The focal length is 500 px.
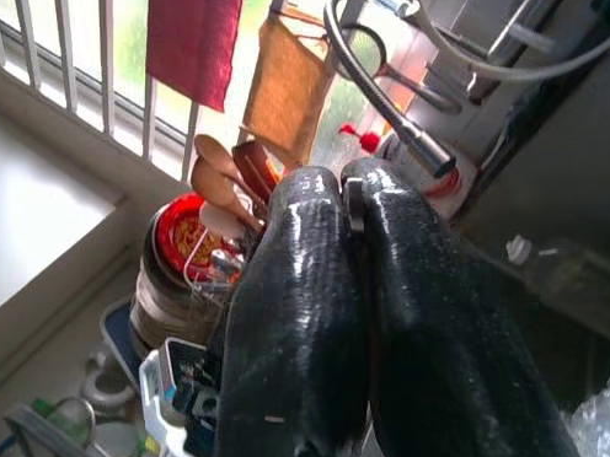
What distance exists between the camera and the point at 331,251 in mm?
64

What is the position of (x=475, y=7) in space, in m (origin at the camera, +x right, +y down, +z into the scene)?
(0.183, -0.238, 0.506)

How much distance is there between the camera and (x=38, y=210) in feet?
3.329

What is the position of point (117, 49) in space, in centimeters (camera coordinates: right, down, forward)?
(-37.6, -35.8, 93.7)

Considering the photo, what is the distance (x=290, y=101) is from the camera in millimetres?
720

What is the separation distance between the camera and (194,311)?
0.867 m

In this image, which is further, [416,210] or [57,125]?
[57,125]

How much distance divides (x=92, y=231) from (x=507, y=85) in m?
0.863

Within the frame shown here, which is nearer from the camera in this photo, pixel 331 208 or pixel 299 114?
pixel 331 208

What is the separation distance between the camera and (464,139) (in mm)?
616

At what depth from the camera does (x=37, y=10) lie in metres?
0.966

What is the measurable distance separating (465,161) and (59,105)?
85.2 centimetres

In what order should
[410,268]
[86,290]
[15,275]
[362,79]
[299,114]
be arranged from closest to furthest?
[410,268] < [362,79] < [299,114] < [15,275] < [86,290]

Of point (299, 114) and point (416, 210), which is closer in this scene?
point (416, 210)

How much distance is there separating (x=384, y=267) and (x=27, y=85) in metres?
1.182

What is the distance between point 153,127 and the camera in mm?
955

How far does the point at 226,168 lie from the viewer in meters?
0.790

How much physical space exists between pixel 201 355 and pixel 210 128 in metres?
0.688

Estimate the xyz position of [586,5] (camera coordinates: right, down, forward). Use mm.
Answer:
(261, -207, 435)

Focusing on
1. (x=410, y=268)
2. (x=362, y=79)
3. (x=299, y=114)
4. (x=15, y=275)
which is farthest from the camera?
(x=15, y=275)

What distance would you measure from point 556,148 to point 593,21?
126 mm

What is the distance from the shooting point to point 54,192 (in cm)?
105.1

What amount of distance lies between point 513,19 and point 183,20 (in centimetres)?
46.9
